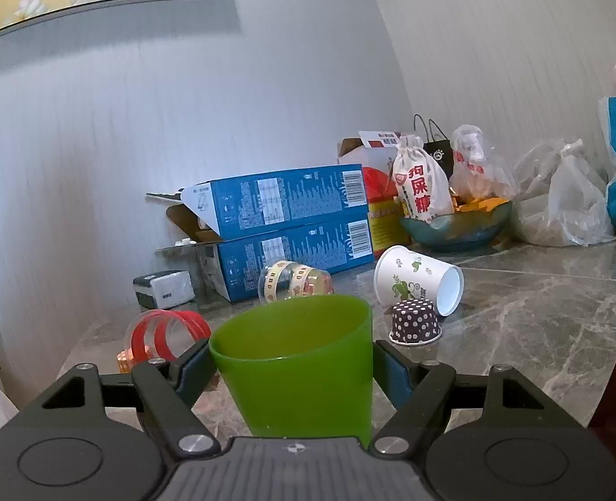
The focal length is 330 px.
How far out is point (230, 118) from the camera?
771 millimetres

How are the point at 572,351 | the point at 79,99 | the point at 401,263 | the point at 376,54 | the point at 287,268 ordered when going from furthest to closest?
the point at 376,54 > the point at 79,99 > the point at 287,268 > the point at 401,263 > the point at 572,351

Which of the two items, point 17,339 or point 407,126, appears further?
point 407,126

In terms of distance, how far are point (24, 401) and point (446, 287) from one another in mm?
879

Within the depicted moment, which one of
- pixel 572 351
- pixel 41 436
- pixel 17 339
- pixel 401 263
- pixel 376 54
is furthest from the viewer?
pixel 376 54

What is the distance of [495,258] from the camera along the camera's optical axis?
0.474 metres

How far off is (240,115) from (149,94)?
9.42 inches

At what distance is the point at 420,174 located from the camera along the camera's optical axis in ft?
1.897

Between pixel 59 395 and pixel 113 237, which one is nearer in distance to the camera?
pixel 59 395

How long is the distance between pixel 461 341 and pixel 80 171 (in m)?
0.760

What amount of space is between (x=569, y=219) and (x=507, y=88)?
1.849 ft

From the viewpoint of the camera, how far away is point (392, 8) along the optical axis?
3.273 ft

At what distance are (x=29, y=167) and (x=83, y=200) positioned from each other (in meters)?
0.165

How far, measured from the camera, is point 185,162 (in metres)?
0.720

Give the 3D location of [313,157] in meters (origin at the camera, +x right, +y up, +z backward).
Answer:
(0.018, 0.258, -0.894)

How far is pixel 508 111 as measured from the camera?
781 mm

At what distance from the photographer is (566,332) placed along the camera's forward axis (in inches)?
7.99

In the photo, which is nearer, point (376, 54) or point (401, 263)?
point (401, 263)

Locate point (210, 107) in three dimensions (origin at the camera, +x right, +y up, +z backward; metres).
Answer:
(-0.237, 0.357, -0.745)

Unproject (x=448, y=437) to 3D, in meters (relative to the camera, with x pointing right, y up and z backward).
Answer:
(0.030, -0.039, -0.057)

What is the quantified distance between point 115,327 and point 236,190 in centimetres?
31.8

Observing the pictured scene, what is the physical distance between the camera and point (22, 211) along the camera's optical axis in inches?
20.61

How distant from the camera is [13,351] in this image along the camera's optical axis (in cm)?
49.9
